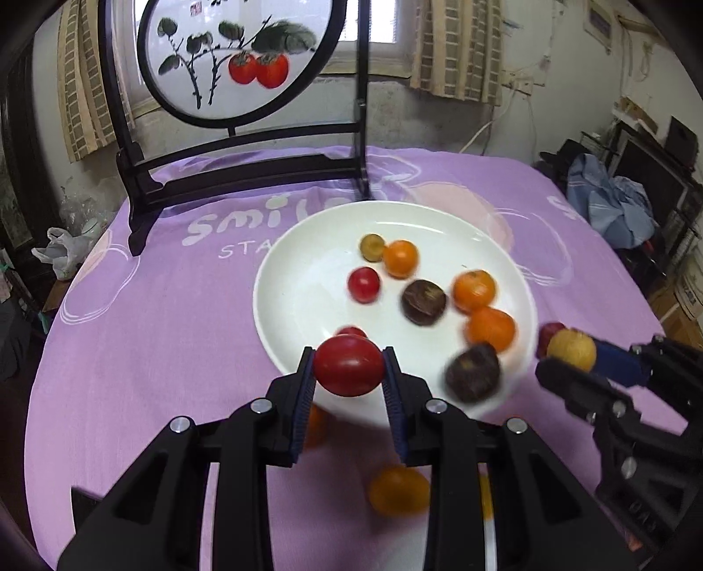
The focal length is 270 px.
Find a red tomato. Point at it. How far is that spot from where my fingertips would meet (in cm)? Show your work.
Where the fingertips would meet: at (347, 359), depth ~ 13.1 cm
Red tomato: at (349, 364), depth ~ 10.3 cm
Ahead = object depth - fingertip depth = 10.3 - 13.1 = -2.8 cm
Right of the fingertips ~ 0.1 cm
Down from the fingertips ~ -0.5 cm
Total distance = sqrt(ahead**2 + right**2 + down**2) = sqrt((-2.8)**2 + 0.1**2 + (-0.5)**2) = 2.8 cm
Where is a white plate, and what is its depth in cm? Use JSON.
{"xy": [308, 307], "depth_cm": 24.1}
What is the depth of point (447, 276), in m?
0.271
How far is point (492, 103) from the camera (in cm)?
66.1
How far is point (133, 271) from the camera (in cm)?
27.7
